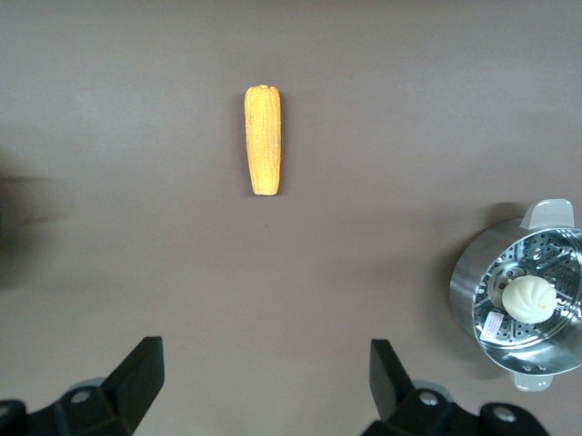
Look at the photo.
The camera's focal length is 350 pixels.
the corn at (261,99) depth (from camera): 47.9 centimeters
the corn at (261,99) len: 15.3 centimeters
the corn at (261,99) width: 4.7 centimeters
